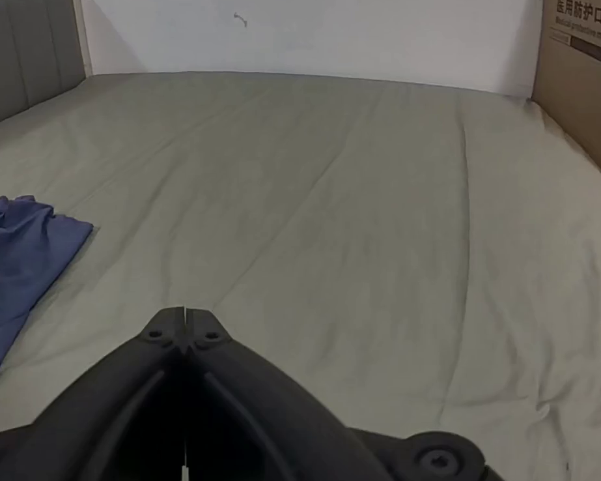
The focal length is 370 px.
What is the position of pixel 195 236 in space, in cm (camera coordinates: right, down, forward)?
(-12.2, -0.3, 42.3)

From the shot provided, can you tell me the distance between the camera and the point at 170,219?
444mm

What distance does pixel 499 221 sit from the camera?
0.481 metres

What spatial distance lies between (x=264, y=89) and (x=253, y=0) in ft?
1.009

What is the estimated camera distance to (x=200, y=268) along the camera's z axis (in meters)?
0.385

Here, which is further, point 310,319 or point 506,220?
point 506,220

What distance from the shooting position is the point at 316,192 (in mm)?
517

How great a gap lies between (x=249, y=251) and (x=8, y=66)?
90.9cm

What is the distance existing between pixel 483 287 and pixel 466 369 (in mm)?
111

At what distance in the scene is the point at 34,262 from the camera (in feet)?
1.116

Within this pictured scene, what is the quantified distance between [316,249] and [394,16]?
839mm

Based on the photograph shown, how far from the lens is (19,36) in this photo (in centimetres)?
70.4

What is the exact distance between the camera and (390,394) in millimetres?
290

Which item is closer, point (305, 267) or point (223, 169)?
point (305, 267)

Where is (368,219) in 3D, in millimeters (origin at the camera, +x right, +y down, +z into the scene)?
(86, -23, 473)

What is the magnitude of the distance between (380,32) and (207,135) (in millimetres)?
647

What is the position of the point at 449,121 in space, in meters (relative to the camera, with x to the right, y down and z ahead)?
(0.343, -0.238, 0.771)

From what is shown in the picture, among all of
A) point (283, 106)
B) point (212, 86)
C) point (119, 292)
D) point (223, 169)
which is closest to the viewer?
point (119, 292)

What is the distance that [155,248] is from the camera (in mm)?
400

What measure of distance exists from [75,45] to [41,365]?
46.06 inches

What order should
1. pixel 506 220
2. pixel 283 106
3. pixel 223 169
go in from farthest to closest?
pixel 283 106
pixel 223 169
pixel 506 220

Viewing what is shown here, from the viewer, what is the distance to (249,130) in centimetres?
67.8

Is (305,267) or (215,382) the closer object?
(215,382)
